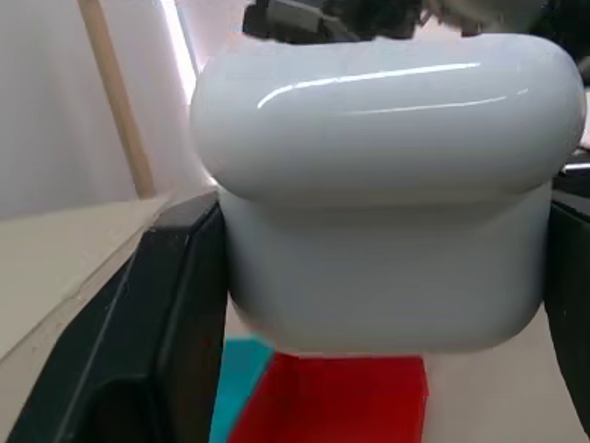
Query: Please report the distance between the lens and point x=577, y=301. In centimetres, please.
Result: 8.1 centimetres or so.
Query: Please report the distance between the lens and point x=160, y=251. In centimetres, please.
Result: 7.9 centimetres or so.
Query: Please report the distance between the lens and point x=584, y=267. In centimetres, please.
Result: 7.9 centimetres or so.
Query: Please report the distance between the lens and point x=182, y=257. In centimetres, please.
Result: 7.8 centimetres or so.
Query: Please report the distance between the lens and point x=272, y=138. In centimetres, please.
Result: 7.5 centimetres or so.
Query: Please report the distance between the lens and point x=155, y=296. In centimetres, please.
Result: 7.0 centimetres or so.
